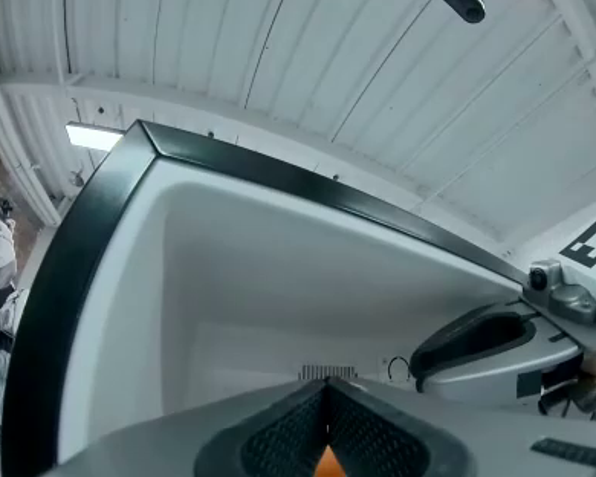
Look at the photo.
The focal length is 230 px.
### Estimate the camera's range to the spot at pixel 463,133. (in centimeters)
approximately 160.5 cm

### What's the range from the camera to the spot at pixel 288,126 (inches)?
approximately 68.4 in

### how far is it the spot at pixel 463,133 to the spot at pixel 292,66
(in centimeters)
approximately 145.2 cm

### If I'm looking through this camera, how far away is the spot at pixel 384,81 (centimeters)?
approximately 140.9 cm

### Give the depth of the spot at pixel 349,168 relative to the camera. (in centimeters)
approximately 184.1 cm

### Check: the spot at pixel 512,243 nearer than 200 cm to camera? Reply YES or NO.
NO

